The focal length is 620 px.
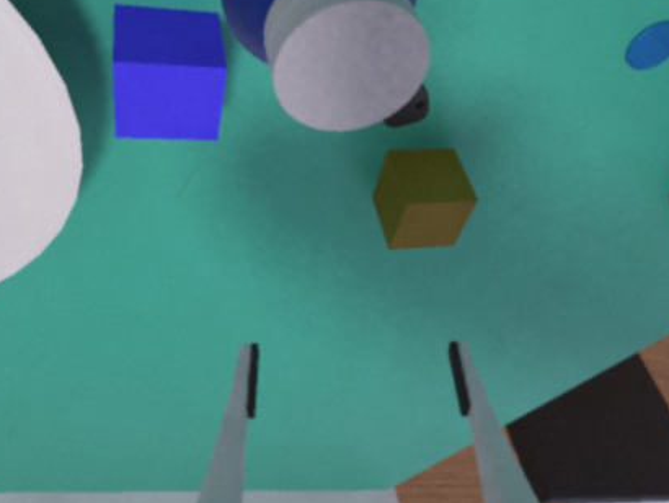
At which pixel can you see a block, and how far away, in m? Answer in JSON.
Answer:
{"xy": [167, 74], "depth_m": 0.179}

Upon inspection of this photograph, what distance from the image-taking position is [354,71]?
0.11 meters

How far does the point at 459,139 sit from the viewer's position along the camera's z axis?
27.3 cm

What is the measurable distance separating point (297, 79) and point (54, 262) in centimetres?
21.3

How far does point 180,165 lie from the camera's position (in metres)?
0.25

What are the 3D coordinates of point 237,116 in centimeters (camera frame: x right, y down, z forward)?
(-3.8, -5.2, 23.6)

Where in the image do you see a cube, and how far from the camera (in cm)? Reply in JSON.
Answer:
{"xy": [423, 198], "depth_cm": 25.4}

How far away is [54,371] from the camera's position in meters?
0.36

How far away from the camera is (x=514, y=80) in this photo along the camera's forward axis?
0.824ft

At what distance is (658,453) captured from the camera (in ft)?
5.17

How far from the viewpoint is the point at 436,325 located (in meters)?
0.42

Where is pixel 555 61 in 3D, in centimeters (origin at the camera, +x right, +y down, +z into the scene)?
(8.9, -7.7, 24.7)

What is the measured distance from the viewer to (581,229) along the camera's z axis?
35.7cm

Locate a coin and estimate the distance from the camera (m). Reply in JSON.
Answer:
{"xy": [653, 44], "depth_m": 0.248}
